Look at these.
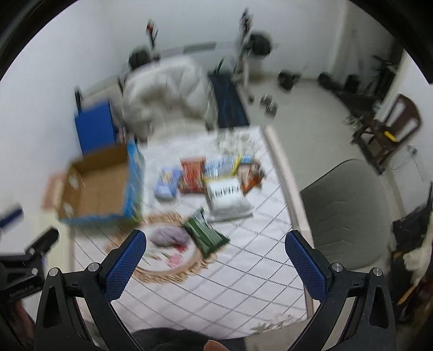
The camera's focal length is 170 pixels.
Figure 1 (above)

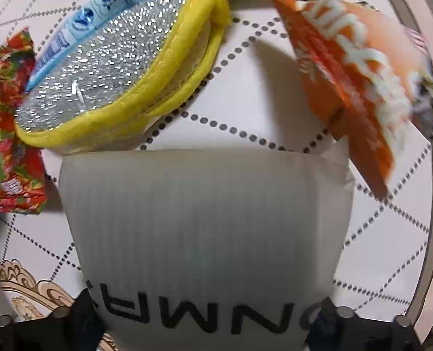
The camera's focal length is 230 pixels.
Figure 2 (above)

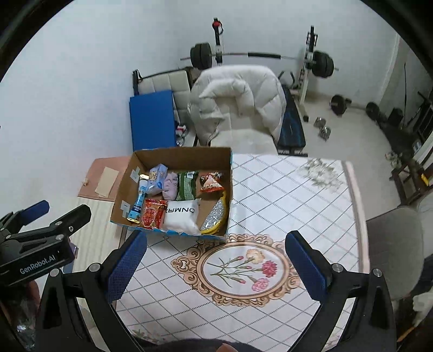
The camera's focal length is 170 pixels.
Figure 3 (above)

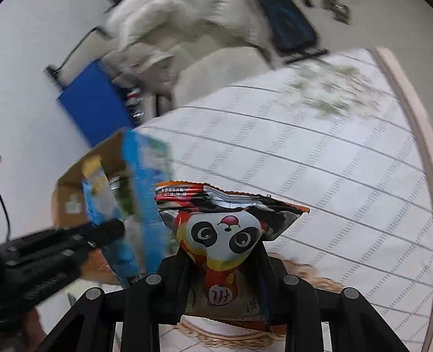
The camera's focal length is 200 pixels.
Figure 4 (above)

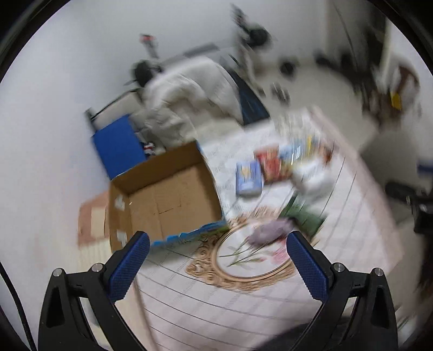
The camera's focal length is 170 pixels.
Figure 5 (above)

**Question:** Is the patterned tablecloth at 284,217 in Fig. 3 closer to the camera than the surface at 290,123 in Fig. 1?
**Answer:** yes

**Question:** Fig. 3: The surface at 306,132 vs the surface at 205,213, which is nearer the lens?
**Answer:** the surface at 205,213

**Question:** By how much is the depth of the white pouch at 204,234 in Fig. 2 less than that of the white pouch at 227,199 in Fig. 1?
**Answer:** 42.2 centimetres

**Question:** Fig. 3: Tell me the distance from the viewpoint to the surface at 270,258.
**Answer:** about 40.7 centimetres

